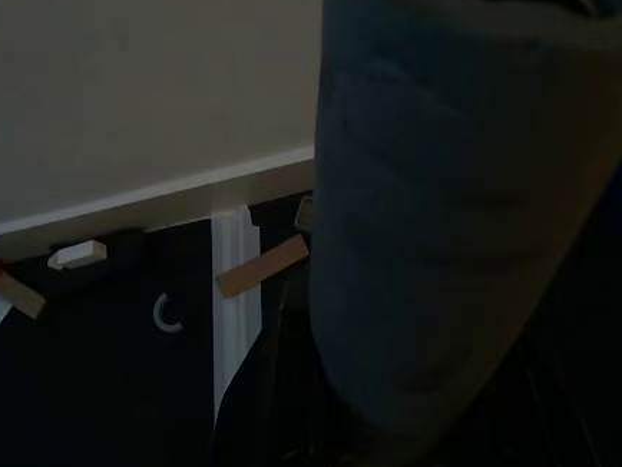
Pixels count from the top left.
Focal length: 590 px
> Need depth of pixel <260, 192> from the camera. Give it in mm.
The distance between the lens and pixel <260, 192> is 659 mm.
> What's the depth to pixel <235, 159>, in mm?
Relative to the camera, pixel <235, 159> sits at a depth of 622 mm.
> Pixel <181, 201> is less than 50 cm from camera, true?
No.
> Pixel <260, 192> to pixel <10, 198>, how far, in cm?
The Euclidean distance from pixel <260, 192> to pixel <10, 198> measures 27.4 cm.
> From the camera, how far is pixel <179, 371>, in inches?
The distance between the lens and pixel <179, 371> is 25.5 in.
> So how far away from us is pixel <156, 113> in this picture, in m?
Pixel <156, 113> lies at roughly 0.545 m from the camera.
